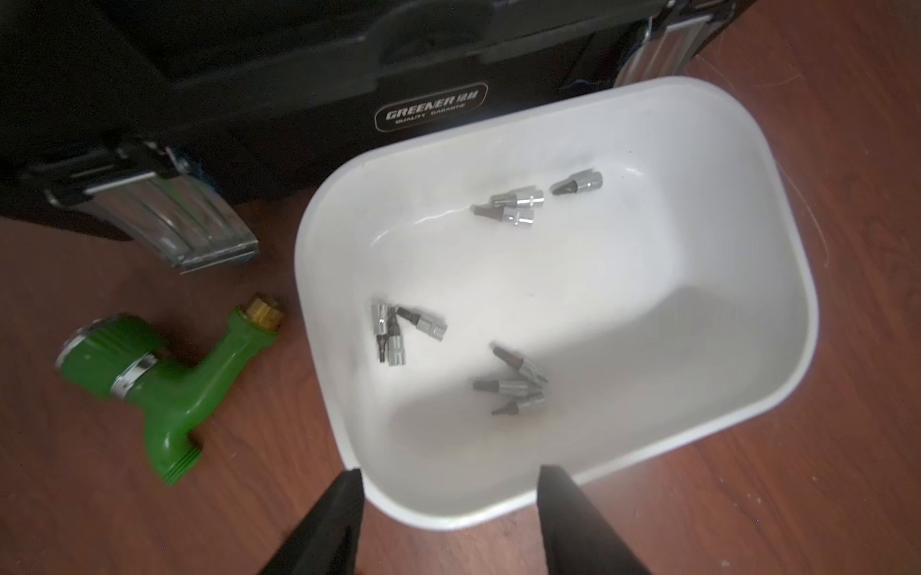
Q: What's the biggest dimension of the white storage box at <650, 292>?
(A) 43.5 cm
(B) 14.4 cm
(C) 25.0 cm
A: (C)
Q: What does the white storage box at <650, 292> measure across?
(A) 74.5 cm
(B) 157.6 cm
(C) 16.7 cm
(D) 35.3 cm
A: (C)
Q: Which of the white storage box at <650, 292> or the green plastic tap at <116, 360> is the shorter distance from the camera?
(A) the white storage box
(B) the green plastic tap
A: (B)
